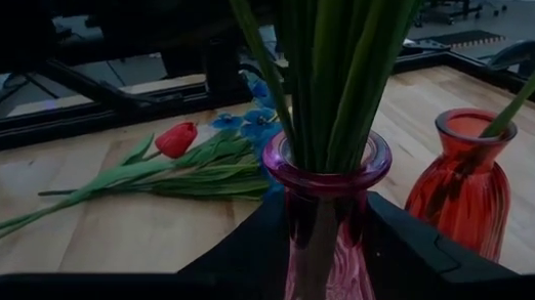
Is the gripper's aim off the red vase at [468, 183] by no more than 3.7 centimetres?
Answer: no
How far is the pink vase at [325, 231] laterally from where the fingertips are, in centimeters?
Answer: 0.2 centimetres left to line up with the pink vase at [325, 231].
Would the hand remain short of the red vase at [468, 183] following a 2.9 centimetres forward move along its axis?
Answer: yes
